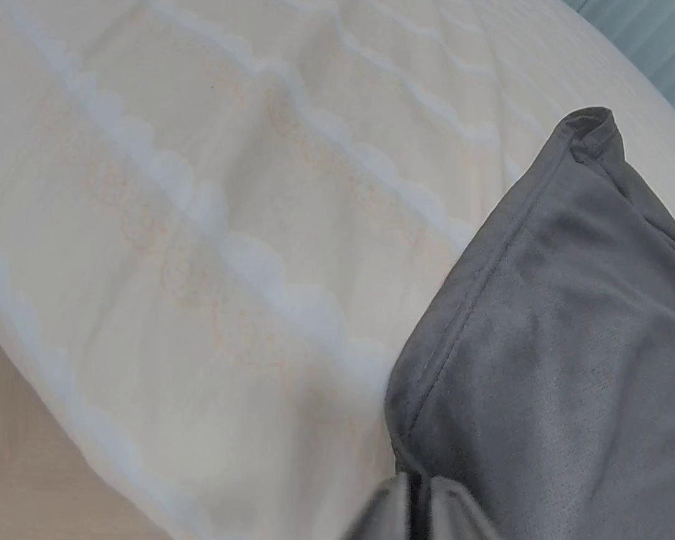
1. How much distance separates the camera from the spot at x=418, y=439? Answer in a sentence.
The distance between the lens and the spot at x=418, y=439 is 9.4 cm.
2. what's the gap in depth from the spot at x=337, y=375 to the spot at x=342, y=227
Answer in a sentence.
The front-to-back separation from the spot at x=337, y=375 back to the spot at x=342, y=227 is 2.6 cm.
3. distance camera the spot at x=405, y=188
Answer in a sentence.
The photo places the spot at x=405, y=188 at a depth of 14.6 cm.
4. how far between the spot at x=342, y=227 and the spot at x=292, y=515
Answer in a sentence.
The actual distance between the spot at x=342, y=227 and the spot at x=292, y=515 is close to 10.1 cm.
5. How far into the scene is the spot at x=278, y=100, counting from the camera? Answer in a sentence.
The spot at x=278, y=100 has a depth from the camera of 14.8 cm.
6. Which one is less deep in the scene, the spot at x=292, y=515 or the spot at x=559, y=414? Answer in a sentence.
Of the spot at x=292, y=515 and the spot at x=559, y=414, the lower depth value goes to the spot at x=292, y=515.
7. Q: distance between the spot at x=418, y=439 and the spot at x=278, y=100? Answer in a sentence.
The vector from the spot at x=418, y=439 to the spot at x=278, y=100 has a length of 15.5 cm.
